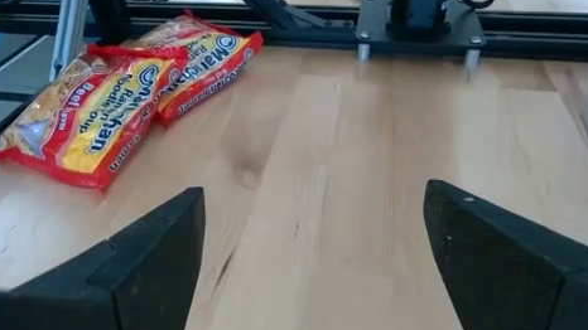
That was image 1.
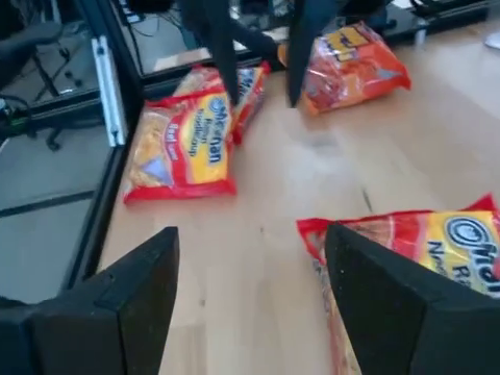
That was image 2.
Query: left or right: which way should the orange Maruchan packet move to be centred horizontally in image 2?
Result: left
